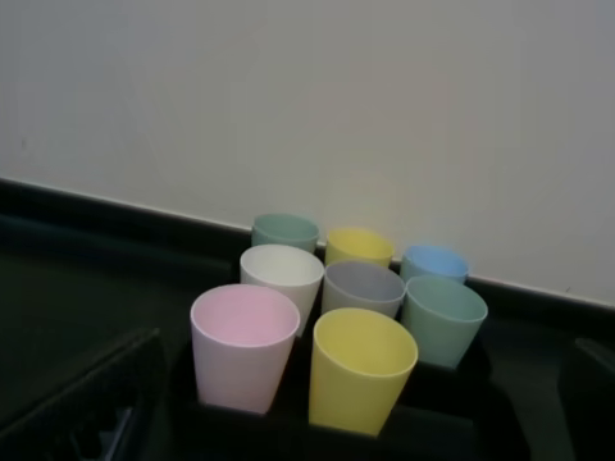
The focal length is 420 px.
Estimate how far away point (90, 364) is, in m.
0.077
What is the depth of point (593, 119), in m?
0.494
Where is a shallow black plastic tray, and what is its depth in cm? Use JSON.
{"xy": [450, 423], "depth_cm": 36.3}
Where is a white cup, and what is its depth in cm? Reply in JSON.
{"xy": [279, 266], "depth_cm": 41.7}
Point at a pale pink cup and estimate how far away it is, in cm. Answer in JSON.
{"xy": [245, 318], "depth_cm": 34.5}
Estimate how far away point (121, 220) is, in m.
0.544
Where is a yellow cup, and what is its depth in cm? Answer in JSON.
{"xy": [365, 347], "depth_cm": 34.7}
